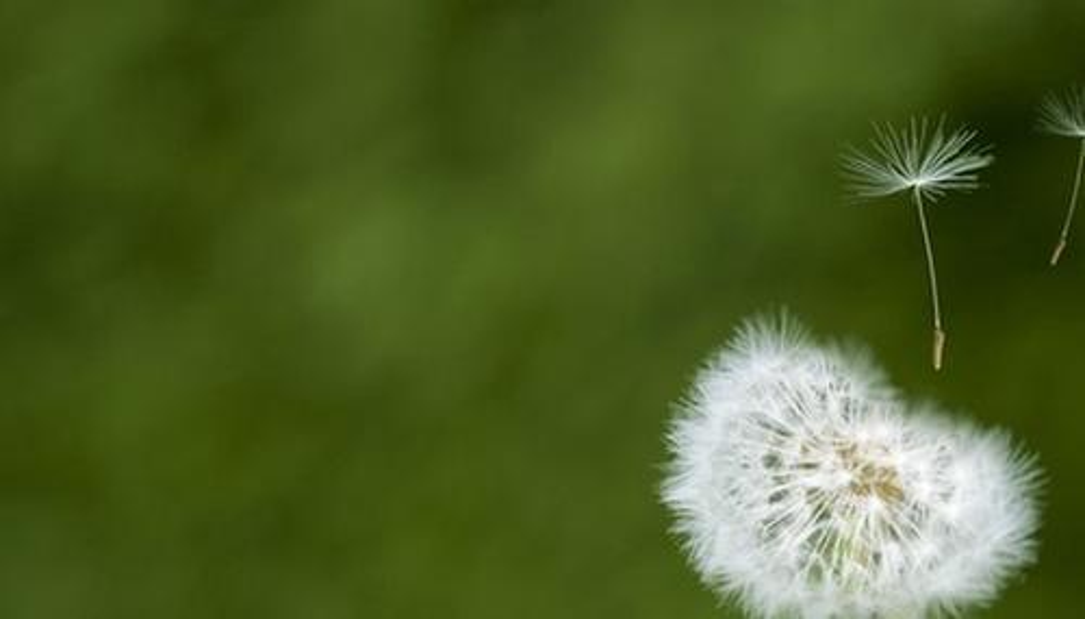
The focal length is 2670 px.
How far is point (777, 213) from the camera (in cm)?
25.2
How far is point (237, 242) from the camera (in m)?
0.264
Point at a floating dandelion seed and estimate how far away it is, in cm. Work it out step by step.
Position in the image: (918, 177)
Edge pixels: (912, 120), (940, 368)
Size in the image = sqrt((940 - 912)^2 + (368 - 120)^2) = 250 px
Real size ≈ 2.3 cm
Distance from the camera = focal length * real size / size in the image = 2670 * 2.3 / 250 = 24.6 cm
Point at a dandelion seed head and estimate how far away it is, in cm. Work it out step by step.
Position in the image: (838, 487)
Edge pixels: (673, 426), (1029, 557)
Size in the image = sqrt((1029 - 673)^2 + (557 - 426)^2) = 379 px
Real size ≈ 3.0 cm
Distance from the camera = focal length * real size / size in the image = 2670 * 3.0 / 379 = 21.1 cm
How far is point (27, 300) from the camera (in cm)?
26.7
